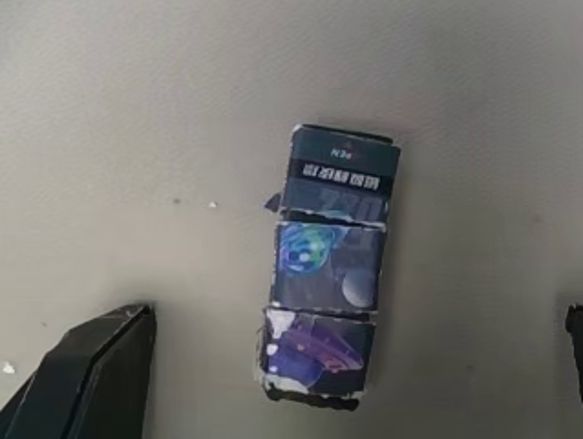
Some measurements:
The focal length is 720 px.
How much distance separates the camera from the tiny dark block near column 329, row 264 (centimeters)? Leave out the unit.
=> 11.0
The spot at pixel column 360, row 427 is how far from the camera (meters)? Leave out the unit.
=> 0.127
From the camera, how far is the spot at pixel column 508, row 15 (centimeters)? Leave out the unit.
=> 13.4
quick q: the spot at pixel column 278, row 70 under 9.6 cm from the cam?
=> nope
